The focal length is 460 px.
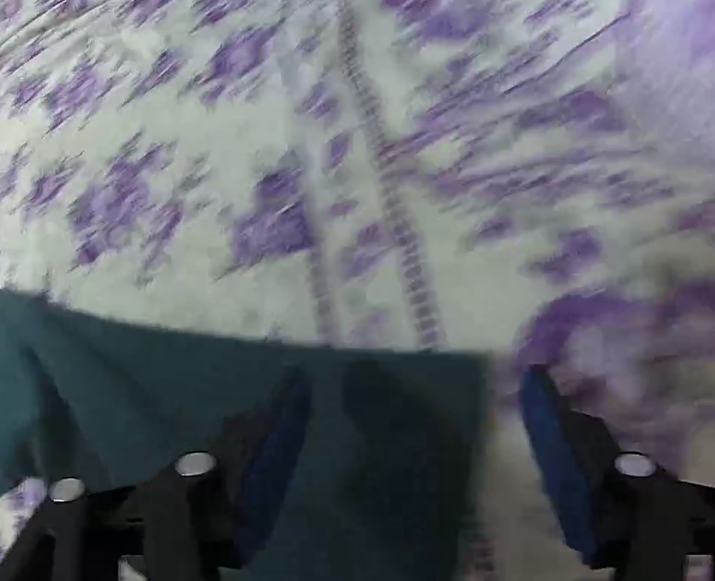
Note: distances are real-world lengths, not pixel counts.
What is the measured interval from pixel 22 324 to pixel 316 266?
0.601ft

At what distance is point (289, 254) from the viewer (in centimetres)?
16.1

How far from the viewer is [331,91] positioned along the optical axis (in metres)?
0.18

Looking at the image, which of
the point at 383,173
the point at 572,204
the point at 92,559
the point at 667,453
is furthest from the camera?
the point at 383,173

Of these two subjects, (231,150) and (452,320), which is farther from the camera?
(231,150)

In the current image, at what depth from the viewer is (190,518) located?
6.8 centimetres

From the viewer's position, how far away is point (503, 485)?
0.12 meters

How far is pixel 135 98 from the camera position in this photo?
0.23 metres

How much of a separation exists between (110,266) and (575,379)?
0.20 m

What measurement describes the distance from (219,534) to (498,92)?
16.0 cm

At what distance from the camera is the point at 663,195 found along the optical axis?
0.12 metres

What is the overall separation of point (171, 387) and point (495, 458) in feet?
0.38

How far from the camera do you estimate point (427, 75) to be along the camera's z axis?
165 mm

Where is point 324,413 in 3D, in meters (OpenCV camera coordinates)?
(-0.011, 0.038, 0.140)

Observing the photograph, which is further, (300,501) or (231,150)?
(231,150)

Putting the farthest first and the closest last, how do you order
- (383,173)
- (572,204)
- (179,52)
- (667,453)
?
1. (179,52)
2. (383,173)
3. (572,204)
4. (667,453)

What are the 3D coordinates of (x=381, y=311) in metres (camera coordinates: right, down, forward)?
(0.007, 0.007, 0.144)

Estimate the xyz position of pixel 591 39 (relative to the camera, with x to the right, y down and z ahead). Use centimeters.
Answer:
(9.2, -10.0, 14.7)

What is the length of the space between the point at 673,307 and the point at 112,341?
0.21m

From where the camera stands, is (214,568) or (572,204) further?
(572,204)

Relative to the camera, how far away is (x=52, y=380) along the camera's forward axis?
18.8cm

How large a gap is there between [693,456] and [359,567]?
10.2cm

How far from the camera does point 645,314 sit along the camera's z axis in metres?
0.11
